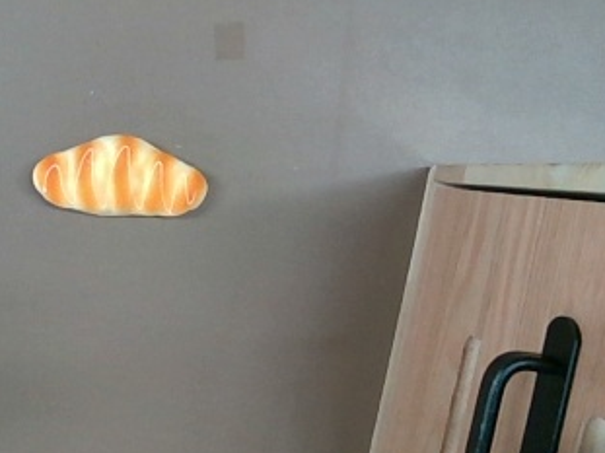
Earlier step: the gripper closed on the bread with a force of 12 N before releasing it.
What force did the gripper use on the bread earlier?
The gripper used a force of 12 N.
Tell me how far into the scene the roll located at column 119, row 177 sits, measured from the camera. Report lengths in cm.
56.5
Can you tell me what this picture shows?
A toy-like croissant-shaped piece of bread lies on a plain grey surface, near a wooden box-like object with a black handle.
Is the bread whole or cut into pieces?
Whole
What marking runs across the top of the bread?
A thin white zigzag line
